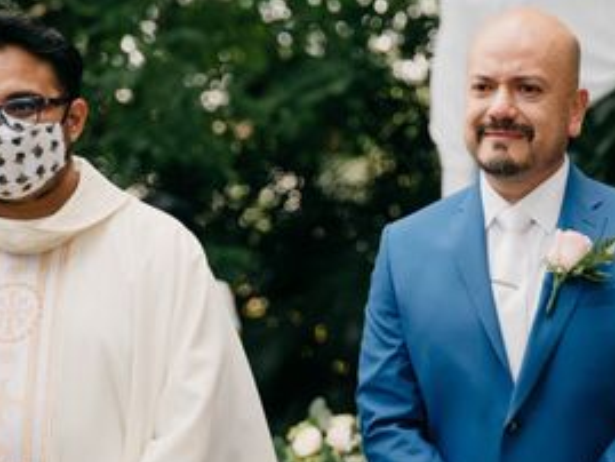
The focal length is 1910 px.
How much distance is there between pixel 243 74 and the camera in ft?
36.3

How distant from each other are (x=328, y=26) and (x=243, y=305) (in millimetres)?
1844

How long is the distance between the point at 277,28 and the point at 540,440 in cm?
803

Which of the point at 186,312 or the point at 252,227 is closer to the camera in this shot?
the point at 186,312

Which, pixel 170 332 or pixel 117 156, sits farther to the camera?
pixel 117 156

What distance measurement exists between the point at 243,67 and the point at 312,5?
591mm

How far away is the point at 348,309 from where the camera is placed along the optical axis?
11238 mm

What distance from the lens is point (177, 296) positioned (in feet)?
12.2

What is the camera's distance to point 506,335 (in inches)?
143

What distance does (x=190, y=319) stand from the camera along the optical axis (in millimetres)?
3688

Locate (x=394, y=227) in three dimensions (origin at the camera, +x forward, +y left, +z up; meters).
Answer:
(3.83, -0.17, 0.01)

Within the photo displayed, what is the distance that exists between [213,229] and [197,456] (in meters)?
8.30

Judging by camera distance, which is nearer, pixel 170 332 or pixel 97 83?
pixel 170 332

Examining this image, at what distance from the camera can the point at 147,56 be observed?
10.5m

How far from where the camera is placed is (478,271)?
3.65 metres

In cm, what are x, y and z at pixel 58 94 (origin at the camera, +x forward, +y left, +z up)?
(373, 48, 26)

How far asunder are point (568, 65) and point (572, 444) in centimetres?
72

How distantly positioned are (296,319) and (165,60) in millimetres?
1964

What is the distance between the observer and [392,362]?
370 centimetres

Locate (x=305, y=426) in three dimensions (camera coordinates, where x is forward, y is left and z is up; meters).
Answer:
(6.73, 0.01, -0.69)

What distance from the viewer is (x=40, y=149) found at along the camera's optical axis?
3.67 meters
